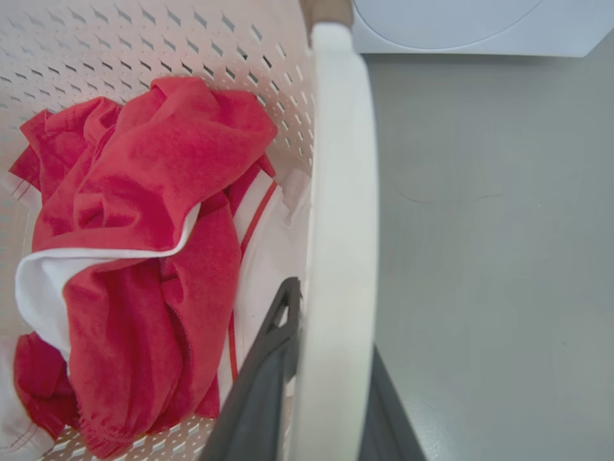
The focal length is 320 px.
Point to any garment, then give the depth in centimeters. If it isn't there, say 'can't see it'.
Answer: x=153, y=225, 12.1 cm
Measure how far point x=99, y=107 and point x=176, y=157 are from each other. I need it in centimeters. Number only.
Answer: 10.7
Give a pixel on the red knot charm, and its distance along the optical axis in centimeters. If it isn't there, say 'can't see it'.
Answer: can't see it
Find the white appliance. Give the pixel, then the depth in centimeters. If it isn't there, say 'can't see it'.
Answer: x=473, y=26, 17.6 cm
